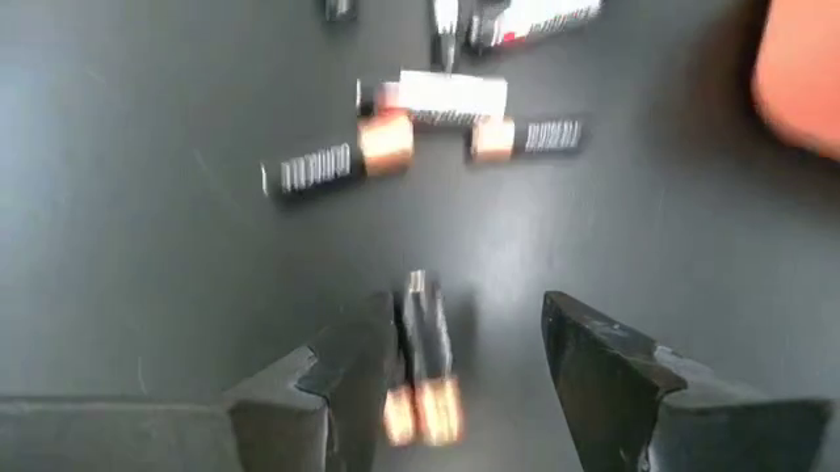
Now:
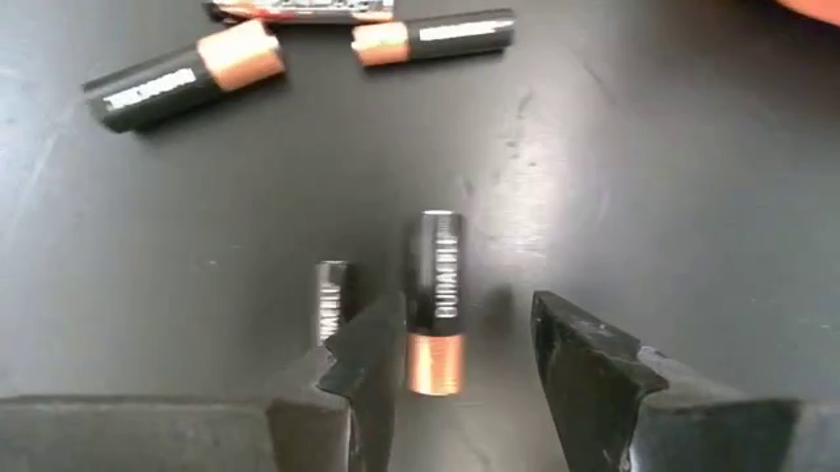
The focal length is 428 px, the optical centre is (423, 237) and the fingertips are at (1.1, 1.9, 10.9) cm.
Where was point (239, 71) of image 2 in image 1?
[385, 160]
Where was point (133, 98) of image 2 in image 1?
[303, 178]
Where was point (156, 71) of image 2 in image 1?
[324, 157]
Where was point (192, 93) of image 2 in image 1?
[342, 177]
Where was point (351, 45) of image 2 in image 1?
[468, 141]
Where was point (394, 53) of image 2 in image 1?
[503, 147]
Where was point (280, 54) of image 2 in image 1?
[412, 148]
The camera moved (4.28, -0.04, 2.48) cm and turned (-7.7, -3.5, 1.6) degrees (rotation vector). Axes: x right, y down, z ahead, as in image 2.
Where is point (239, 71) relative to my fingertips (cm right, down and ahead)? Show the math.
Match in image 1: (385, 160)
Lens distortion: small
Corrected for the turn = (385, 160) rotated by (7.7, 3.5, -1.6) degrees = (407, 100)
Disparity in x = 407 - 239 = 168 px
Pixels from centre = 407 - 423 = -16 px
Depth = (focal length × move right - pixels from centre × move ahead) / disparity = (428 × 4.28 - (-16) × 2.48) / 168 = (1831.84 - (-39.68)) / 168 = 1871.52 / 168 = 11.1 cm
Right of the camera = (x - centre x) × depth / focal length = (239 - 423) × 11.1 / 428 = -4.8 cm
Down from the camera = (y - centre y) × depth / focal length = (71 - 237) × 11.1 / 428 = -4.3 cm
Offset = (right, down, depth) - fingertips = (-4.8, -4.3, 11.1) - (1.1, 1.9, 10.9) = (-5.9, -6.2, 0.2) cm
If I closed now, would that point be between the fingertips? no
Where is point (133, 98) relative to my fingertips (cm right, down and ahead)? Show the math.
Match in image 1: (303, 178)
Lens distortion: small
Corrected for the turn = (303, 178) rotated by (7.7, 3.5, -1.6) degrees = (325, 122)
Disparity in x = 325 - 133 = 192 px
Pixels from centre = 325 - 423 = -98 px
Depth = (focal length × move right - pixels from centre × move ahead) / disparity = (428 × 4.28 - (-98) × 2.48) / 192 = (1831.84 - (-243.04)) / 192 = 2074.88 / 192 = 10.8 cm
Right of the camera = (x - centre x) × depth / focal length = (133 - 423) × 10.8 / 428 = -7.3 cm
Down from the camera = (y - centre y) × depth / focal length = (98 - 237) × 10.8 / 428 = -3.5 cm
Offset = (right, down, depth) - fingertips = (-7.3, -3.5, 10.8) - (1.1, 1.9, 10.9) = (-8.4, -5.4, -0.1) cm
If I closed now, would that point be between the fingertips? no
